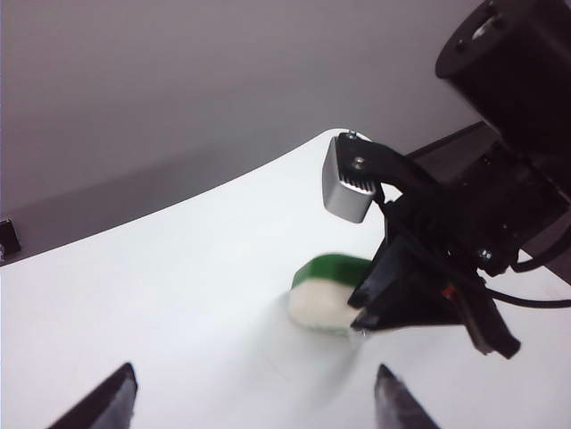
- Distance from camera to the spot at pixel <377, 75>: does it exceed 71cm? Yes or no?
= Yes.
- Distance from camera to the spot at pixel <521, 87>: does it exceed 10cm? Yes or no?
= Yes.
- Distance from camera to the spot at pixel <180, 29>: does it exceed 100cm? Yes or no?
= No.
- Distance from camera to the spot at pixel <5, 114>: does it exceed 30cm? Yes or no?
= Yes.
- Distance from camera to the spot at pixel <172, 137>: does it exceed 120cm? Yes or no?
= No.
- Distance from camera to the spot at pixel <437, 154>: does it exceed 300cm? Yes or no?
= No.
